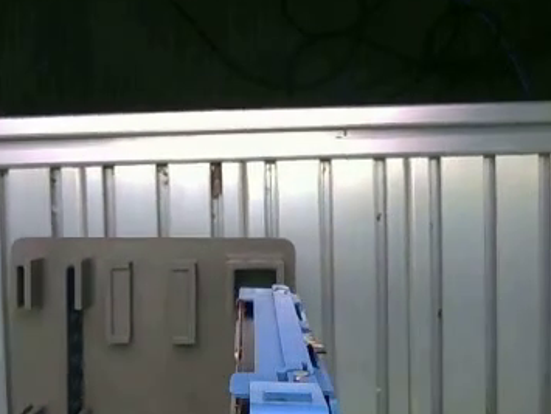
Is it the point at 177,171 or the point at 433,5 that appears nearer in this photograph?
the point at 177,171

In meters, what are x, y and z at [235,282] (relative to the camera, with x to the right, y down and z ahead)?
(-0.029, 0.054, 0.431)

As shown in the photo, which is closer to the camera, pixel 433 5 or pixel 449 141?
pixel 449 141

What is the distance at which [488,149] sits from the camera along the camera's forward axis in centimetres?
45.7

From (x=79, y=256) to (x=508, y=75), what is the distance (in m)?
1.11

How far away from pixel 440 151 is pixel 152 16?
3.226 feet

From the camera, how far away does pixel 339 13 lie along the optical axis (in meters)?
1.30

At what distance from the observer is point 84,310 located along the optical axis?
443 millimetres

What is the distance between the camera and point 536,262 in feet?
1.51

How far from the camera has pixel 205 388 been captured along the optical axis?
0.44 metres

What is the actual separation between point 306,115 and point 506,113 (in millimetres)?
145

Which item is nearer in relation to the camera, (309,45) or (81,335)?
(81,335)

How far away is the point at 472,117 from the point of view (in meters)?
0.46

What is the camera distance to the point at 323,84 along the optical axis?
1.30m

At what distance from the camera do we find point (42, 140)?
1.486ft

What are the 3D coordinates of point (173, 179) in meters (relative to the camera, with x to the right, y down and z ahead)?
(-0.076, -0.020, 0.454)

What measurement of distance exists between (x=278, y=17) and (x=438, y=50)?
13.30 inches
